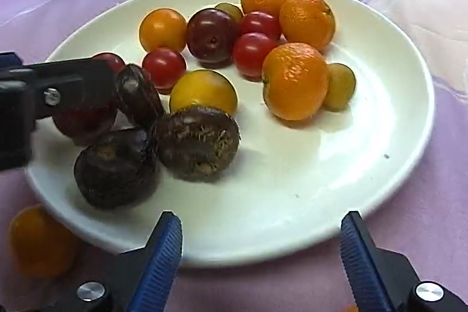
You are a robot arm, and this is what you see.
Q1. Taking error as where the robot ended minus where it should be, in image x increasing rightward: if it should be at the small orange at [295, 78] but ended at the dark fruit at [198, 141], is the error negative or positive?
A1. Negative.

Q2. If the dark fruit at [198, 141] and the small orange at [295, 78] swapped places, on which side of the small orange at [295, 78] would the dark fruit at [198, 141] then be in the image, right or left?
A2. Right.

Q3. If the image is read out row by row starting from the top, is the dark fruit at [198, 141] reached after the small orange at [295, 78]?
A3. Yes.

